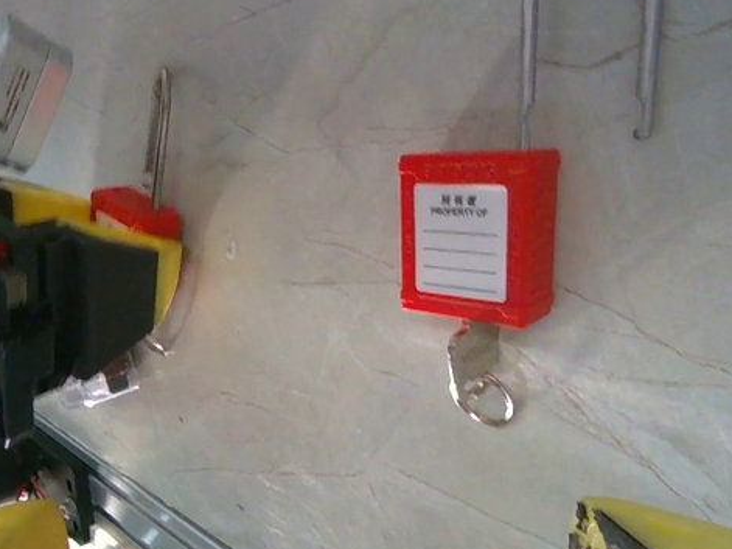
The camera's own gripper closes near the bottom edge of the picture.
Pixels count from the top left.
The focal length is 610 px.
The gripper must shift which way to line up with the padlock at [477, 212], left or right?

right

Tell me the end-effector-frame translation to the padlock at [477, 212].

right 4.2 centimetres, up 2.3 centimetres, forward 8.4 centimetres

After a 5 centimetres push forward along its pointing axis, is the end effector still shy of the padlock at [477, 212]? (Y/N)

Y

